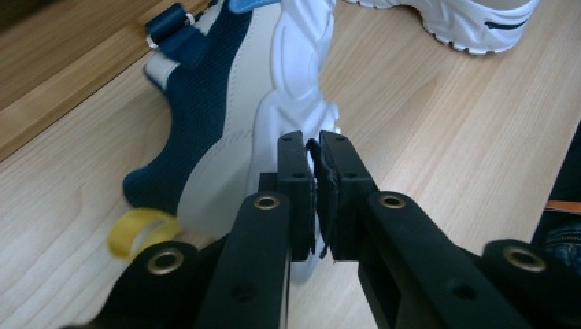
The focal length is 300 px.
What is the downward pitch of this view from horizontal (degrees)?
69°.
